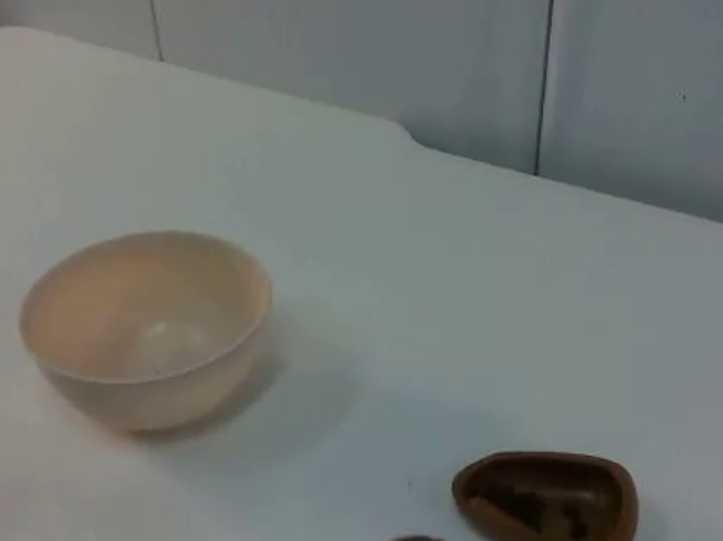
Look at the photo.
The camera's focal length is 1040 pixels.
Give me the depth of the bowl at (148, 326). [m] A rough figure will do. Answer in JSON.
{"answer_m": 0.67}
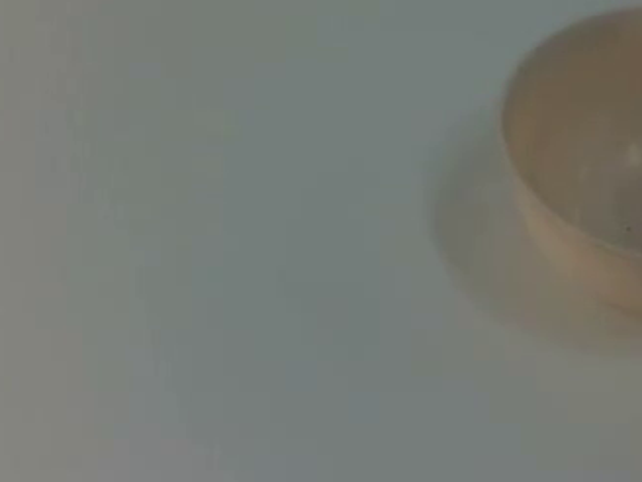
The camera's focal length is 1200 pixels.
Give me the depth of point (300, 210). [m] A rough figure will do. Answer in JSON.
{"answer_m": 0.54}
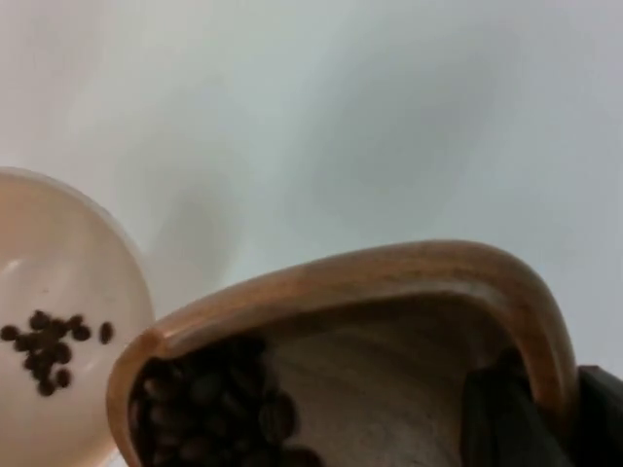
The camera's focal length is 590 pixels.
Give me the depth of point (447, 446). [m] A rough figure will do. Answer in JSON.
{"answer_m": 0.13}
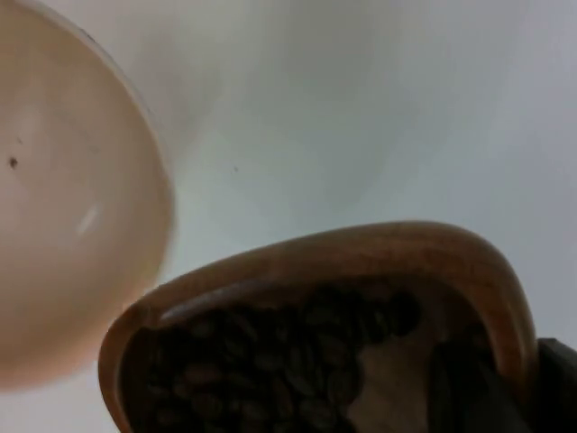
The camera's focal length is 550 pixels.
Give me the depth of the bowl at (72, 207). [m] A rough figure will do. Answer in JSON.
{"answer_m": 0.33}
